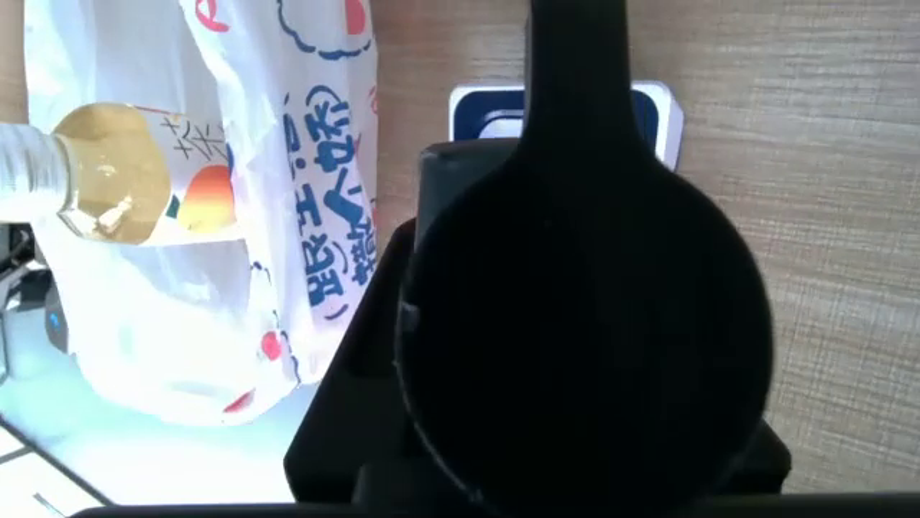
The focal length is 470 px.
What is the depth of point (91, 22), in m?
0.290
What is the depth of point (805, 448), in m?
0.203
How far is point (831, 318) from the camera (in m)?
0.196
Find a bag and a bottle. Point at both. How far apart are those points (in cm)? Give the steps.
Bag: pixel (222, 69), depth ≈ 20.1 cm
Bottle: pixel (125, 171), depth ≈ 21.4 cm
Offset in the image plane ≈ 6.5 cm
Depth offset = 21.4 - 20.1 = 1.3 cm
Straight-line distance = √(offset in the image plane² + depth offset²) = √(6.5² + 1.3²) = 6.6 cm
